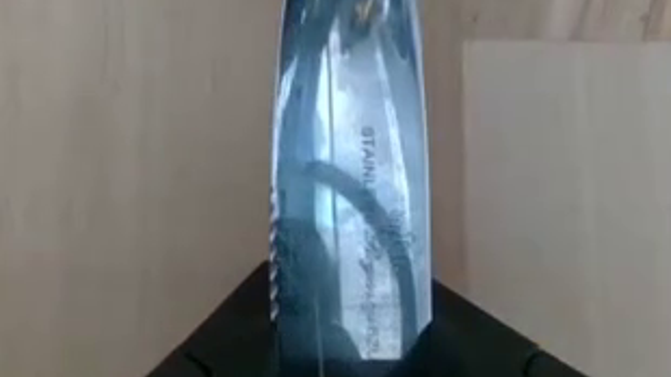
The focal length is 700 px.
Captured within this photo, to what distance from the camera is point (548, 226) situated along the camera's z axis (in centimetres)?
11.8

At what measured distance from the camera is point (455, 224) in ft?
0.381

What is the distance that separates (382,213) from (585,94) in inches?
2.35

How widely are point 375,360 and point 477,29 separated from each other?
0.064m

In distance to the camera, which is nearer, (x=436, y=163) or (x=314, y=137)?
(x=314, y=137)

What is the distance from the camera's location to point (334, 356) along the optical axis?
2.99 inches

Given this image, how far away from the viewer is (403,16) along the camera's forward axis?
7.9 cm

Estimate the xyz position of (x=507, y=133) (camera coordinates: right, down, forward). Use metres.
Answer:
(0.028, -0.009, 0.118)

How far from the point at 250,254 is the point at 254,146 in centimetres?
1.7

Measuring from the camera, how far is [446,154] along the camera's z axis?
0.382 ft

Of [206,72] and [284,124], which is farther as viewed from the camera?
[206,72]

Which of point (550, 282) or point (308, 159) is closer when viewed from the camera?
point (308, 159)

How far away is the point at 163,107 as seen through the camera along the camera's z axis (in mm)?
110

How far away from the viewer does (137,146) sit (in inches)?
4.30

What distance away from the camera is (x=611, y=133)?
121 millimetres

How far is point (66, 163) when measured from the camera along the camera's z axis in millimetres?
108

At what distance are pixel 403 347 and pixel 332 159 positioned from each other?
22 mm

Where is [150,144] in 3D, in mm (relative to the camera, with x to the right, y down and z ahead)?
(-30, -7, 110)

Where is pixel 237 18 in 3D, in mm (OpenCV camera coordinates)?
(-16, -28, 112)
